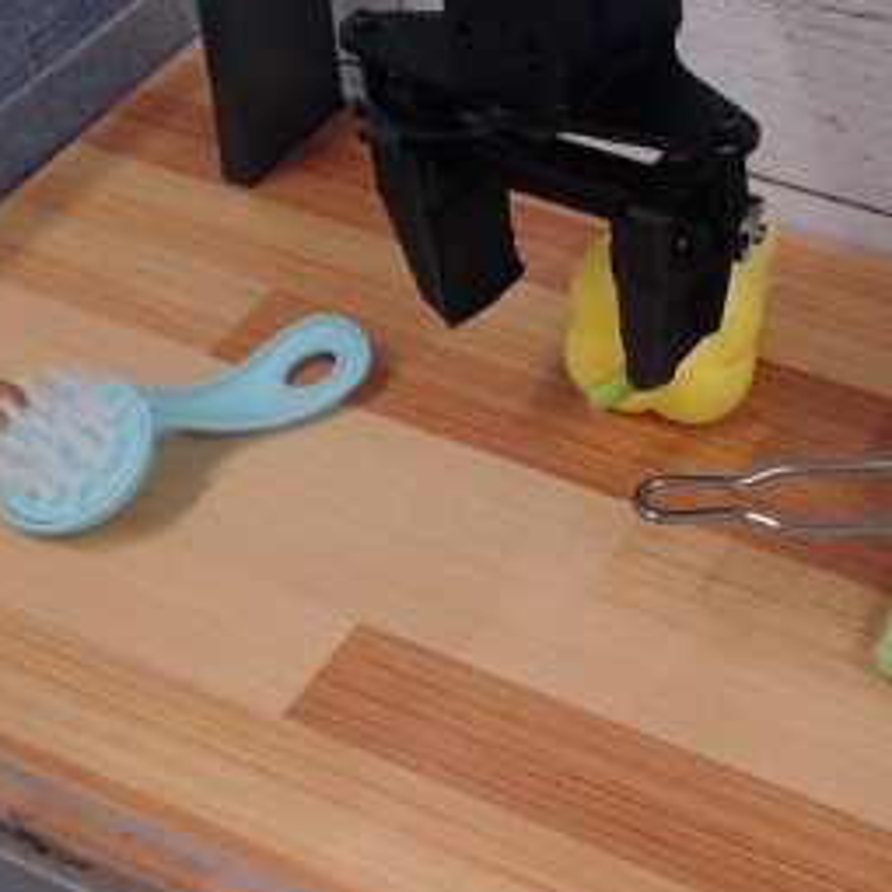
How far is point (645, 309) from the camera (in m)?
0.44
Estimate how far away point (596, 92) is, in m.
0.43
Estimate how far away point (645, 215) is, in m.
0.43
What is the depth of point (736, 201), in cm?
42.5
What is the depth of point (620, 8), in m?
0.43
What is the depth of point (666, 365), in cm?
45.4
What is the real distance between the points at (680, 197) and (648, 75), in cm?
2.8
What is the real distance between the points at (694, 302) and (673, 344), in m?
0.02
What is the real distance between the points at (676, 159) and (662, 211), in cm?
1.3
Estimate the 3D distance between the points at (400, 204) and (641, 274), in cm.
6.4
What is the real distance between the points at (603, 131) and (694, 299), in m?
0.05
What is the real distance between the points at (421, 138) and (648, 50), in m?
0.05
